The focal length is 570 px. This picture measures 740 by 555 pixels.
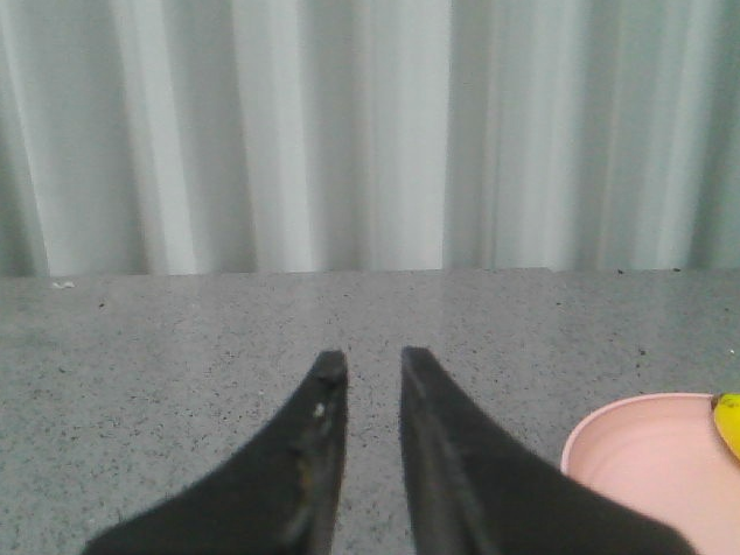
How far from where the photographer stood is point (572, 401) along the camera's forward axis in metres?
0.428

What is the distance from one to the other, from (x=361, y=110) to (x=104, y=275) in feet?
1.202

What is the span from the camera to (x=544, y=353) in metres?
0.495

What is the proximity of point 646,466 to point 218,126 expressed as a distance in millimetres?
536

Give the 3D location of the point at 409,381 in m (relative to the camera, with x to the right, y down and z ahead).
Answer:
(0.007, 0.019, 0.107)

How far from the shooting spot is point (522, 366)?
1.565 feet

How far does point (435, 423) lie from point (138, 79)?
25.58 inches

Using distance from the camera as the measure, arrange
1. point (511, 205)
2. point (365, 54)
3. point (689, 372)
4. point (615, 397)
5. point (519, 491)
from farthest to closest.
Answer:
point (511, 205) > point (365, 54) > point (689, 372) > point (615, 397) > point (519, 491)

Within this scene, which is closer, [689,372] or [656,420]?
[656,420]

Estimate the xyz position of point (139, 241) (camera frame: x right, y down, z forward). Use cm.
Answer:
(-28.2, -4.4, 70.8)

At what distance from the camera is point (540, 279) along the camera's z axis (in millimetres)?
661

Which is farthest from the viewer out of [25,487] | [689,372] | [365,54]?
[365,54]

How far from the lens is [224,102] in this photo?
25.50 inches

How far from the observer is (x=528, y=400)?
1.410 feet

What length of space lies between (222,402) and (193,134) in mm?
341

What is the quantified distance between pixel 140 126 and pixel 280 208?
0.592 feet

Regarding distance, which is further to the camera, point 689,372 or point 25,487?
point 689,372

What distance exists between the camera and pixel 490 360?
486 millimetres

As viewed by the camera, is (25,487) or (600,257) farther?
(600,257)

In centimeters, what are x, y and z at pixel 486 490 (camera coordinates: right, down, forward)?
(1.3, 2.5, 6.8)

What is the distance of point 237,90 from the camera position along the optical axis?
64.6cm

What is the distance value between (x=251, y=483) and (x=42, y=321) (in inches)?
23.59

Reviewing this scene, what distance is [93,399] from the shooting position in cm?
44.7
